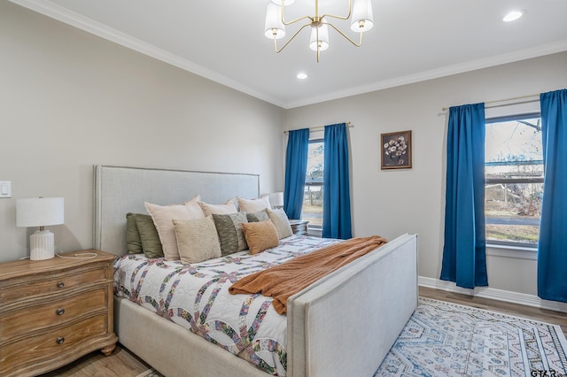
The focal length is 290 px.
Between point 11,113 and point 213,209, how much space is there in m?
1.74

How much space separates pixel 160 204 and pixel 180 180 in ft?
1.15

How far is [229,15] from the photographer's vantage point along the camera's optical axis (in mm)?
2461

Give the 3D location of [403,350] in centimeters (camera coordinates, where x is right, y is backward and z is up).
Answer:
(94, -224, -127)

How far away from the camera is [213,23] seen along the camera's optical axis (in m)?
2.58

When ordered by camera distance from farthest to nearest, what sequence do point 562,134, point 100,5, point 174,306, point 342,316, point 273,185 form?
point 273,185 → point 562,134 → point 100,5 → point 174,306 → point 342,316

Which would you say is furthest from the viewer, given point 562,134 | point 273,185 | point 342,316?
point 273,185

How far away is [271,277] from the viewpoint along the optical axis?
1.78 meters

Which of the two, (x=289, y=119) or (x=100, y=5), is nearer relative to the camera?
(x=100, y=5)

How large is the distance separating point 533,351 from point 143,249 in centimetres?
330

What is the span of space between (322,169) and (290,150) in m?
0.64

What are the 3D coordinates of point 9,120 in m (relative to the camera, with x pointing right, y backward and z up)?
(-2.05, -2.15, 0.51)

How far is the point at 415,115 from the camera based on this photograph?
3.84 meters

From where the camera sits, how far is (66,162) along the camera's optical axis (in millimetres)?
2445

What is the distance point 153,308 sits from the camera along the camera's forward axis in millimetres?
2064

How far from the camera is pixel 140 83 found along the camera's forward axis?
9.73 feet

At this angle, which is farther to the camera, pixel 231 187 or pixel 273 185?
pixel 273 185

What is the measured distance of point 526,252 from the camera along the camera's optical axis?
318 cm

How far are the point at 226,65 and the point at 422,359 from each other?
3.52 metres

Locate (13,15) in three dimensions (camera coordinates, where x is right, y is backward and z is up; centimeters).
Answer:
(-205, -218, 131)

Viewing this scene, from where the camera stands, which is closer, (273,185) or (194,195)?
(194,195)

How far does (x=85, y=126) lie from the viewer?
8.41 feet

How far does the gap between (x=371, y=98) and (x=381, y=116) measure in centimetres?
31
